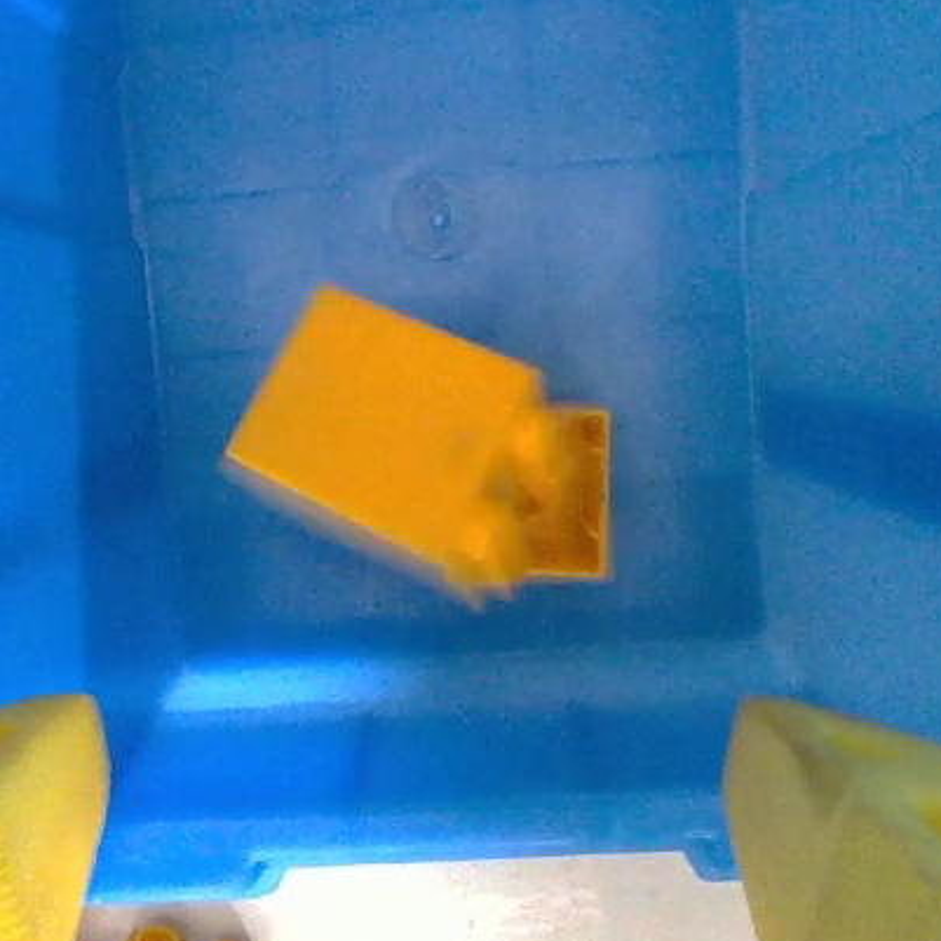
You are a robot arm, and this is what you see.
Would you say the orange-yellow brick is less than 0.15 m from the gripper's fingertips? yes
